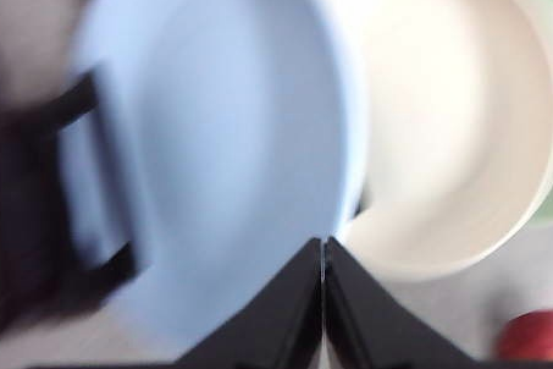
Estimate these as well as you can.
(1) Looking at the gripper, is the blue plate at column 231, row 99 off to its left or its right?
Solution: Left
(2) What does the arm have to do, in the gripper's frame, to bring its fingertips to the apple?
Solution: 6.8in to the right, 8.9in down, 10.0in forward
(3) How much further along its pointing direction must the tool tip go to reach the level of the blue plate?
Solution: ~6.1in
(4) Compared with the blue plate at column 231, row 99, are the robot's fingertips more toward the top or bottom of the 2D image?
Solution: Bottom
